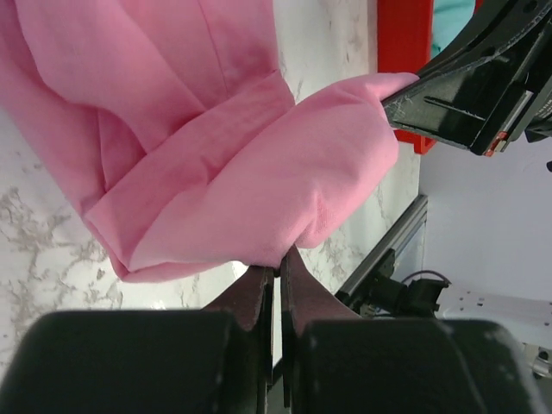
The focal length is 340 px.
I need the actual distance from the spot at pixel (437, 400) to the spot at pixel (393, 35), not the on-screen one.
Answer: Around 50.9 cm.
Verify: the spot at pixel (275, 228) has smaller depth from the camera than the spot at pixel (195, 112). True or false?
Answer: True.
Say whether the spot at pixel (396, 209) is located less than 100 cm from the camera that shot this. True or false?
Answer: True.
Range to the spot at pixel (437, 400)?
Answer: Around 2.9 cm.
